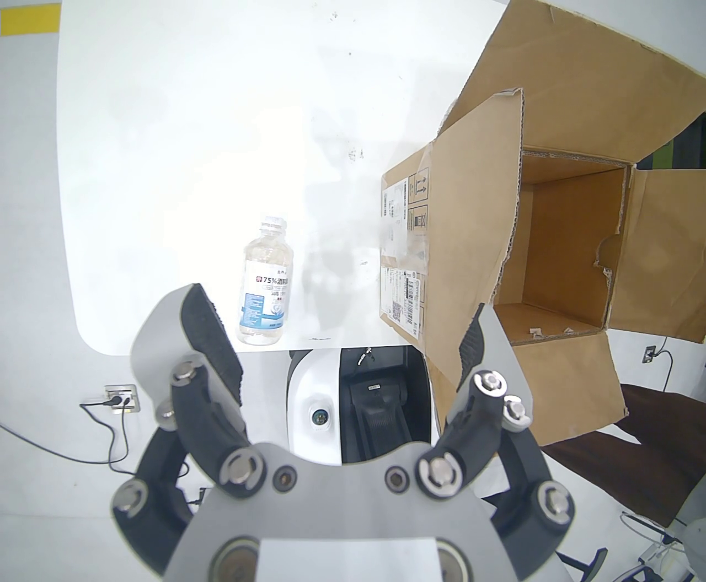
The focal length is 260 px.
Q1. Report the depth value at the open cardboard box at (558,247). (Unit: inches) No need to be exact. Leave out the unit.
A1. 17

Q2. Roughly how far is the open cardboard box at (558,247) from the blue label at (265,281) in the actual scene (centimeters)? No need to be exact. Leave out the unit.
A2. 48

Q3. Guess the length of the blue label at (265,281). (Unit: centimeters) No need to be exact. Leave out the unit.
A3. 9

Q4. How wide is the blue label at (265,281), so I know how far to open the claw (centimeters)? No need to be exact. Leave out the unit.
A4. 6

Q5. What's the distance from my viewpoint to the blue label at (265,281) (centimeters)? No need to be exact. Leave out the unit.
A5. 35

